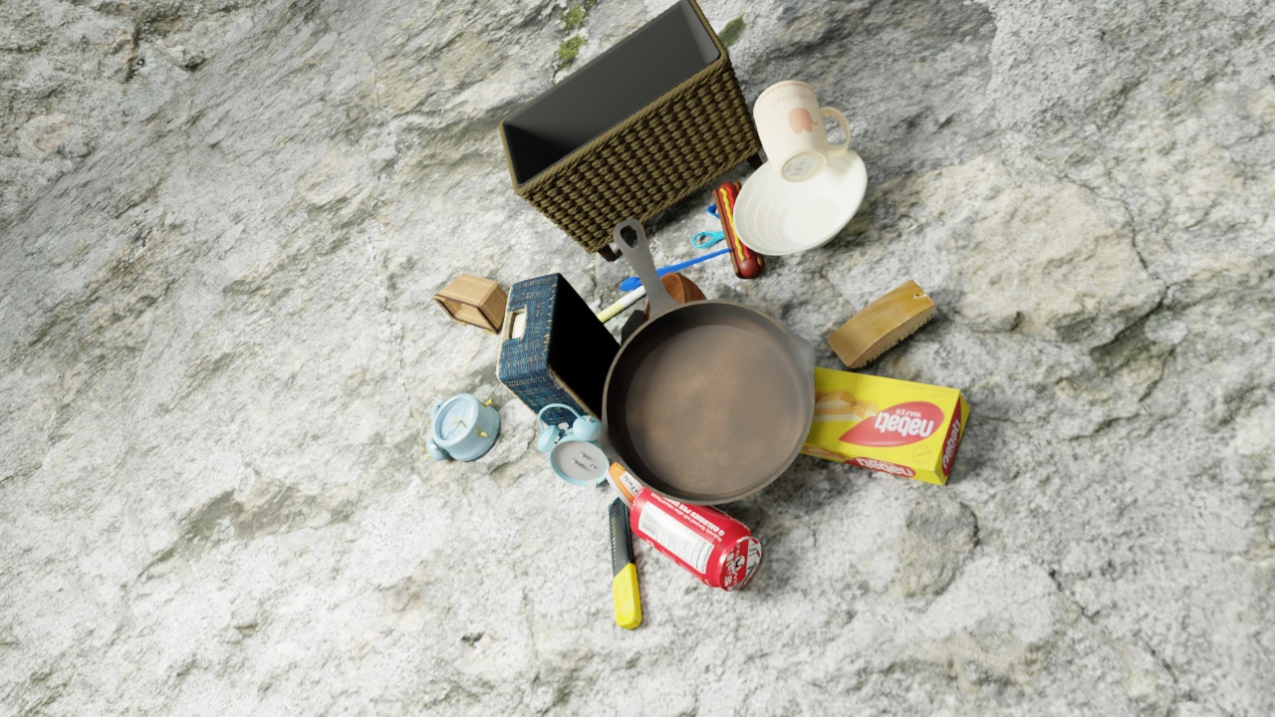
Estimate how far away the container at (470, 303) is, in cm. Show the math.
Opposite edges: (434, 295), (504, 319)
Real size across the line of sight ≈ 11.3 cm
Size in the image = √((504 − 434)² + (319 − 295)²) = 74 px
Focal length ≈ 910 px
Depth = focal length × real size ÷ size in the image = 910 × 11.3 ÷ 74 = 139.0 cm
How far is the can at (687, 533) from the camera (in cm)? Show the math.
Opposite edges: (637, 495), (754, 573)
Real size across the line of sight ≈ 15.2 cm
Size in the image = √((754 − 637)² + (573 − 495)²) = 141 px
Depth = focal length × real size ÷ size in the image = 910 × 15.2 ÷ 141 = 98.1 cm
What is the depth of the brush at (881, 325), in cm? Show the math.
Opposite edges: (836, 355), (926, 293)
Real size across the line of sight ≈ 12.2 cm
Size in the image = √((926 − 836)² + (355 − 293)²) = 109 px
Depth = focal length × real size ÷ size in the image = 910 × 12.2 ÷ 109 = 101.9 cm
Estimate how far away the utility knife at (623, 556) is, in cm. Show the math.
Opposite edges: (621, 499), (629, 630)
Real size across the line of sight ≈ 15.0 cm
Size in the image = √((629 − 621)² + (630 − 499)²) = 131 px
Depth = focal length × real size ÷ size in the image = 910 × 15.0 ÷ 131 = 104.2 cm
